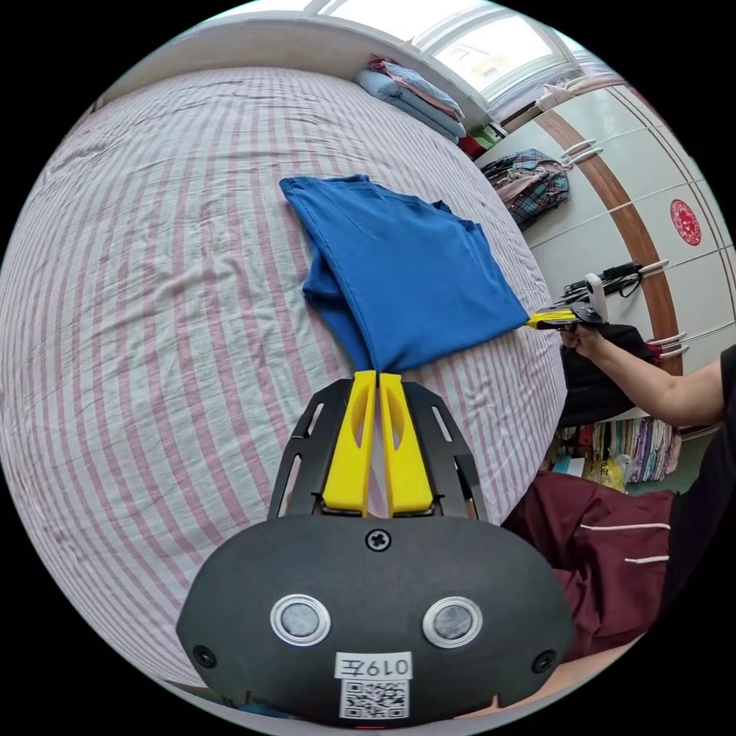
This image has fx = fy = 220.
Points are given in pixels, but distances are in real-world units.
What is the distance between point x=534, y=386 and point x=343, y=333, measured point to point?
About 0.573 metres.

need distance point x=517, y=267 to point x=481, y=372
About 0.561 metres.

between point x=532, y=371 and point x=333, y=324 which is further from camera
Point x=532, y=371.

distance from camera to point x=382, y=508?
About 0.232 metres.

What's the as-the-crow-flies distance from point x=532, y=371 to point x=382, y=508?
About 0.558 metres.

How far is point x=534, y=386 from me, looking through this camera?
About 0.508 metres.

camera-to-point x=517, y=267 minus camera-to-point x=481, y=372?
About 0.251 metres.

